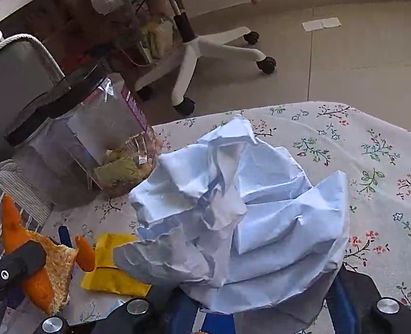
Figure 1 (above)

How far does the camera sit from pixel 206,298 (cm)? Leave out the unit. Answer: 8.8
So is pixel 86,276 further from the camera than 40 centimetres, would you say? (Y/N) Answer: N
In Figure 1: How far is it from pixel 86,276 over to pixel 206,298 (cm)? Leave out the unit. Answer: 27.4
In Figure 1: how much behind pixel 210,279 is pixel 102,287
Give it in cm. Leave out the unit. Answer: 21.2
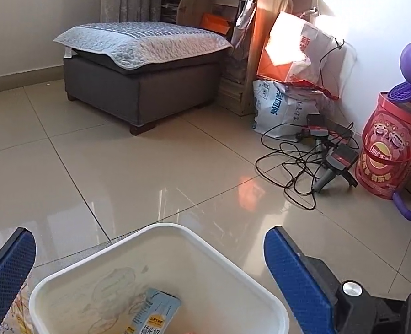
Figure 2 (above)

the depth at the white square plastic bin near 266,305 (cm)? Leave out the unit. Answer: 29.6
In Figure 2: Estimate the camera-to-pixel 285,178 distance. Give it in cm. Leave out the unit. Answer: 98.6
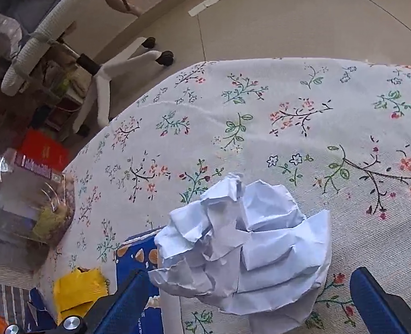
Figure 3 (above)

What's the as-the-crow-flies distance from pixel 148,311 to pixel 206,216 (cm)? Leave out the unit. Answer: 12.3
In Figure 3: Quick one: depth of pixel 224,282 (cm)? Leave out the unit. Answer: 9.5
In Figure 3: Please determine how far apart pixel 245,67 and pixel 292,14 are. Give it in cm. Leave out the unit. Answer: 62.9
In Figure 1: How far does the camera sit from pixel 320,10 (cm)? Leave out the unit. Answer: 131.1
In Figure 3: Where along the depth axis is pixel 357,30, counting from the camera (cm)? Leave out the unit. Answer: 51.2
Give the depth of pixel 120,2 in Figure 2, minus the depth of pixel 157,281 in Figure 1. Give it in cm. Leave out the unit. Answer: 125.8
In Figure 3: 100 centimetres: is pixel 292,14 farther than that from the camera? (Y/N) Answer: N
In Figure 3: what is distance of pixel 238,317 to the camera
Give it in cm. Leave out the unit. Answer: 13.6
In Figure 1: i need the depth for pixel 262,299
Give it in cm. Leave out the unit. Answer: 8.9
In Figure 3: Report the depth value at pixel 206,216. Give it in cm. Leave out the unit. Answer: 8.6
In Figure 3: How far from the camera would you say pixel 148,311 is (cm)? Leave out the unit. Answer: 15.9
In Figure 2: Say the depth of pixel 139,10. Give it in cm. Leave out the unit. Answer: 145.3
